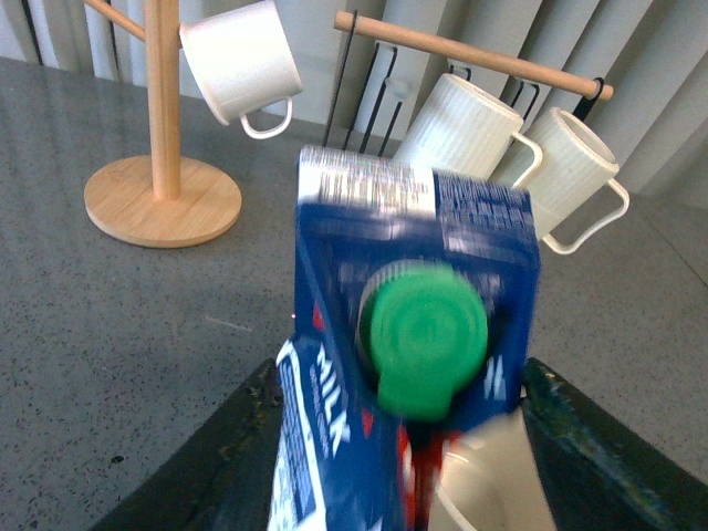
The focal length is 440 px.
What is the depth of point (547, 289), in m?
0.459
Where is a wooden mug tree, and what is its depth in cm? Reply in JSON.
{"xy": [165, 165], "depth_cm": 36.4}
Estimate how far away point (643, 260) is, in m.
0.568
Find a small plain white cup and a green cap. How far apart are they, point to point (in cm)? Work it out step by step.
Small plain white cup: pixel (239, 61), depth ≈ 29.8 cm
Green cap: pixel (423, 332), depth ≈ 9.1 cm
Gap in the image plane ≈ 18.1 cm
Depth gap = 29.8 − 9.1 = 20.7 cm
Distance = √(gap in the image plane² + depth gap²) = √(18.1² + 20.7²) = 27.5 cm
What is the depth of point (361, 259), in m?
0.098
